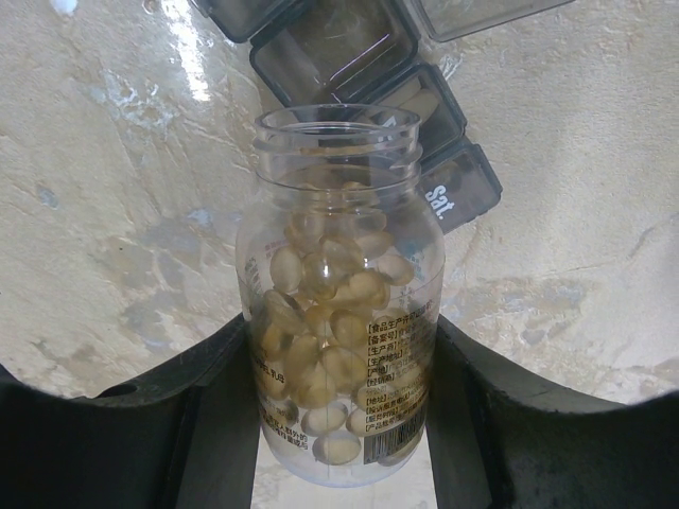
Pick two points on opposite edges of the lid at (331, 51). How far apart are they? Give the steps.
Physical size ≈ 4.4 cm
Edge pixels: (250, 56), (417, 46)
Size in pixels = √((417 - 250)² + (56 - 46)²) = 167 px
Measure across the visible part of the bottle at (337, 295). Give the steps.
Physical size ≈ 5.0 cm
Edge pixels: (241, 295), (439, 295)
Size in pixels = 439 - 241 = 198 px
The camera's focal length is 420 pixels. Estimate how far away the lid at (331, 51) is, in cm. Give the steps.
Distance = focal length · physical size / size in pixels = 420 · 4.4 / 167 = 11.1 cm
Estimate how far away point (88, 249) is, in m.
0.166
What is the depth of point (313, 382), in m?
0.100
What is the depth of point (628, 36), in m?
0.130
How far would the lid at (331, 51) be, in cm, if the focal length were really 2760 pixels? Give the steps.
Distance = focal length · physical size / size in pixels = 2760 · 4.4 / 167 = 72.7 cm
